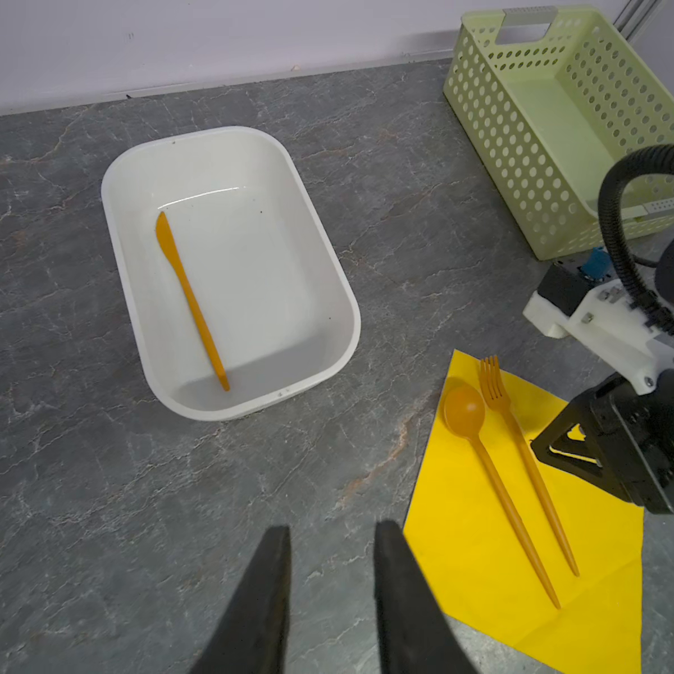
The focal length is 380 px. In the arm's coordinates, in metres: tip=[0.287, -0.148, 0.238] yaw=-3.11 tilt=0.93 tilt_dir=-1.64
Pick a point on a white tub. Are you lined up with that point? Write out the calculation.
White tub: at (200, 135)
Spot straight below the gripper: (284, 537)
Gap right in the picture ≈ -0.093 m
Gap up in the picture ≈ 0.309 m
Picture right, in the arm's axes = (cos(yaw), sin(yaw)) = (cos(-3.11), sin(-3.11)) = (-1.000, -0.032)
Picture up, in the arm's axes = (-sin(yaw), cos(yaw)) = (0.032, -1.000)
Move = gap right × picture right + gap up × picture up = -0.093 × (-1.000, -0.032) + 0.309 × (0.032, -1.000) = (0.103, -0.306) m
Target = tip + move = (0.287, -0.148) + (0.103, -0.306) = (0.390, -0.454) m
Length of the move = √(0.103² + (-0.306)²) = 0.323 m
Lined up (within 0.02 m)? 0.323 ≥ 0.02, so no
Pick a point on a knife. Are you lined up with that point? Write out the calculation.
Knife: at (191, 297)
Spot straight below the gripper: (284, 537)
Gap right in the picture ≈ -0.094 m
Gap up in the picture ≈ 0.186 m
Picture right, in the arm's axes = (cos(yaw), sin(yaw)) = (cos(-3.11), sin(-3.11)) = (-1.000, -0.032)
Picture up, in the arm's axes = (-sin(yaw), cos(yaw)) = (0.032, -1.000)
Move = gap right × picture right + gap up × picture up = -0.094 × (-1.000, -0.032) + 0.186 × (0.032, -1.000) = (0.100, -0.183) m
Target = tip + move = (0.287, -0.148) + (0.100, -0.183) = (0.387, -0.331) m
Length of the move = √(0.100² + (-0.183)²) = 0.209 m
Lined up (within 0.02 m)? 0.209 ≥ 0.02, so no
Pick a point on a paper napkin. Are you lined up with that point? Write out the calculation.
Paper napkin: at (468, 561)
Spot straight below the gripper: (284, 537)
Gap right in the picture ≈ 0.147 m
Gap up in the picture ≈ -0.018 m
Picture right, in the arm's axes = (cos(yaw), sin(yaw)) = (cos(-3.11), sin(-3.11)) = (-1.000, -0.032)
Picture up, in the arm's axes = (-sin(yaw), cos(yaw)) = (0.032, -1.000)
Move = gap right × picture right + gap up × picture up = 0.147 × (-1.000, -0.032) + (-0.018) × (0.032, -1.000) = (-0.148, 0.013) m
Target = tip + move = (0.287, -0.148) + (-0.148, 0.013) = (0.139, -0.135) m
Length of the move = √((-0.148)² + 0.013²) = 0.149 m
Lined up (within 0.02 m)? 0.149 ≥ 0.02, so no
